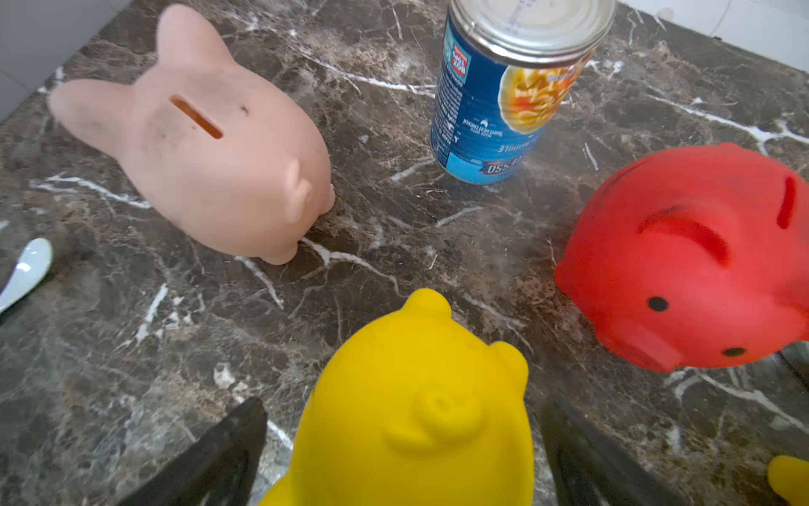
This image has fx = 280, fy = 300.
Would the hand remain short of the red pig seen at (684,267) following a 9.5 centimetres forward move along its axis?
No.
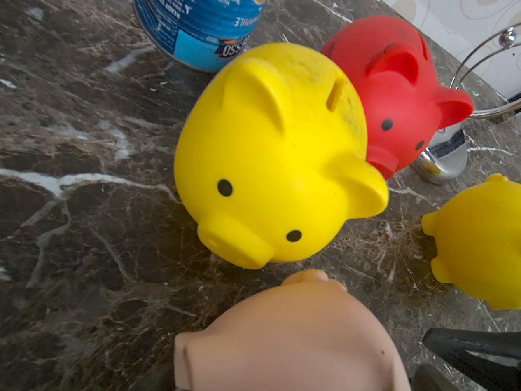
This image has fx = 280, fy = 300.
Would the hand remain short of the blue-labelled tin can seen at (199,15) following a 30 centimetres forward move along its axis?
No.
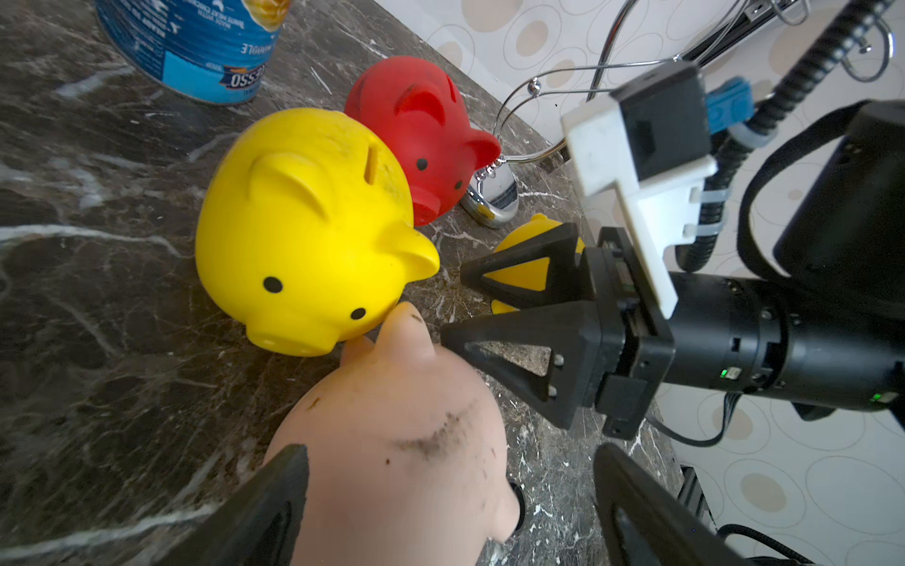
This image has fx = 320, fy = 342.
Would the hand remain short of the large yellow piggy bank seen at (312,250) following a 7.9 centimetres forward move along its axis?
No.
